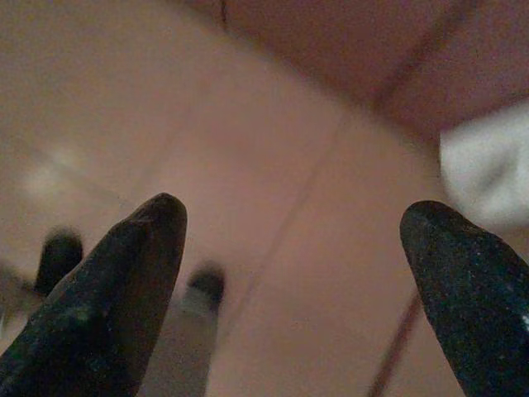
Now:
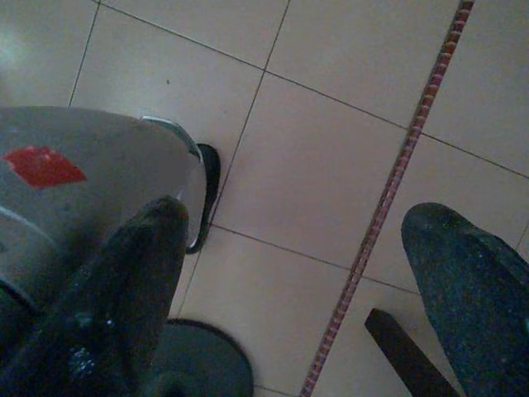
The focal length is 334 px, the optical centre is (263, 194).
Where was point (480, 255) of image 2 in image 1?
on the gripper
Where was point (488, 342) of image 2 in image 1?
on the gripper
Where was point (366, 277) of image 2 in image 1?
out of view
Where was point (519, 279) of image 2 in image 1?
on the gripper
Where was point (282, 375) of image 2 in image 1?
out of view
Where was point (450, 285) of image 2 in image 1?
on the gripper
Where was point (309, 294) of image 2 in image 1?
out of view
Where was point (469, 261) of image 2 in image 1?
on the gripper
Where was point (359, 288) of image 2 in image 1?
out of view
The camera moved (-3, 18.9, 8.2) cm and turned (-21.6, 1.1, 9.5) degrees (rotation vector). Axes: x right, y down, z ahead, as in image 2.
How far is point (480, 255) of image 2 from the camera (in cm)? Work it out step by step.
Same point in image 1: it moves with the camera, so can't triangulate
Depth ≈ 6.9 cm
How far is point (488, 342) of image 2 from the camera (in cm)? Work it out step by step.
Same point in image 1: it moves with the camera, so can't triangulate
Depth ≈ 6.6 cm
